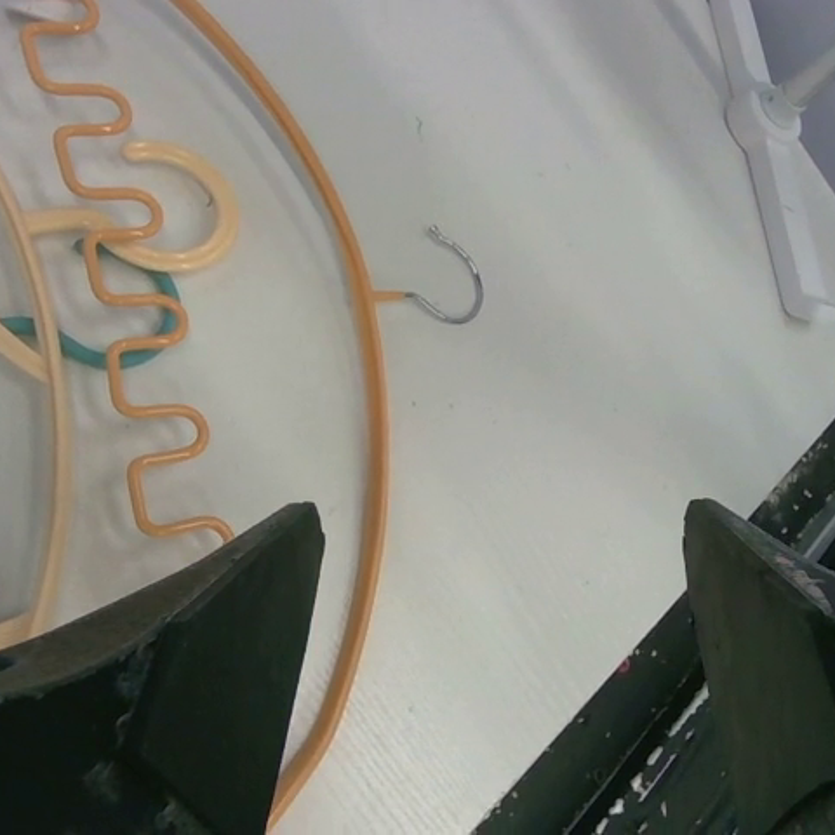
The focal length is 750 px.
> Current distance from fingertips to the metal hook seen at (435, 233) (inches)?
Around 11.7 in to the metal hook seen at (435, 233).
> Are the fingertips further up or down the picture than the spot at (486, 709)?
In the picture, the fingertips appear further up.
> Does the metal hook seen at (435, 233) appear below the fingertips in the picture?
No.
